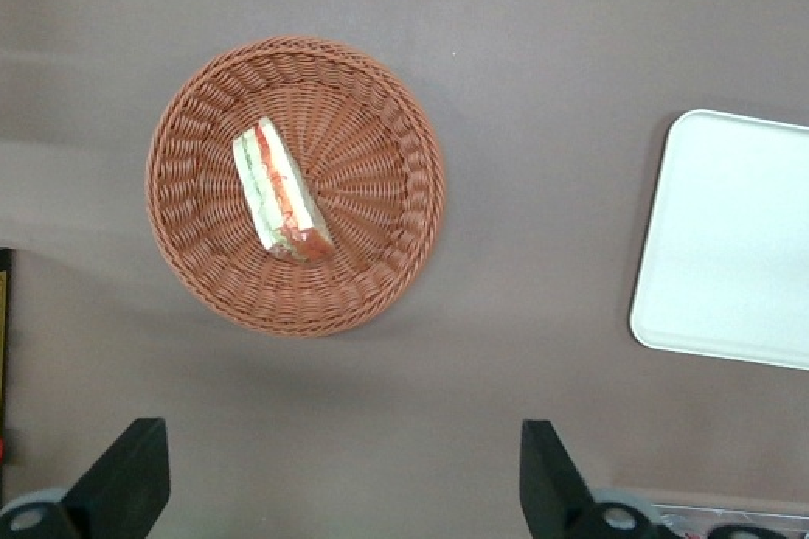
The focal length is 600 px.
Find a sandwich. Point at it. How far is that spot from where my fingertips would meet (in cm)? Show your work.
Where the fingertips would meet: at (349, 429), depth ~ 16.3 cm
Sandwich: at (283, 188), depth ~ 54.7 cm
Ahead = object depth - fingertip depth = 54.7 - 16.3 = 38.4 cm
Right of the fingertips ~ -8.8 cm
Down from the fingertips ~ -9.6 cm
Total distance = sqrt(ahead**2 + right**2 + down**2) = sqrt(38.4**2 + (-8.8)**2 + (-9.6)**2) = 40.5 cm
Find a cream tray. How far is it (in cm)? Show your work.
Location: (772, 246)
Edges: (755, 362), (788, 125)
Apparent span = sqrt((788 - 755)**2 + (362 - 125)**2) = 239 px
Physical span ~ 26.7 cm
Distance = focal length * physical span / apparent span = 600 * 26.7 / 239 = 67.0 cm
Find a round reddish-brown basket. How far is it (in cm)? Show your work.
Location: (373, 277)
Edges: (189, 80), (401, 292)
Apparent span = sqrt((401 - 189)**2 + (292 - 80)**2) = 300 px
Physical span ~ 29.1 cm
Distance = focal length * physical span / apparent span = 600 * 29.1 / 300 = 58.2 cm
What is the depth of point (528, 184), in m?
0.654
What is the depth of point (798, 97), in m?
0.650
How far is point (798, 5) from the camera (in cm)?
63.8
